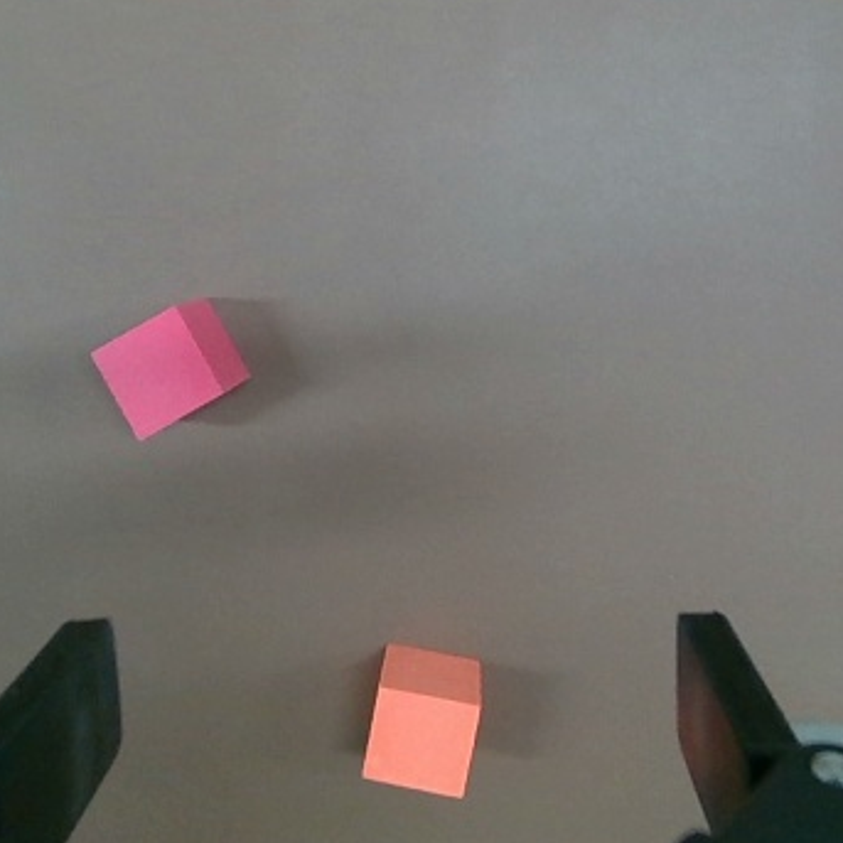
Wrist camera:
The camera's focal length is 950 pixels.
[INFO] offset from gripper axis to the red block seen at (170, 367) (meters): left by 0.15 and down by 0.03
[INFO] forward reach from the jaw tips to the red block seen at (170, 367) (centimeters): 38
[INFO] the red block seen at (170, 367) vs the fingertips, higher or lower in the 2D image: higher
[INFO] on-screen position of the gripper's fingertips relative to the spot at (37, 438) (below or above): below
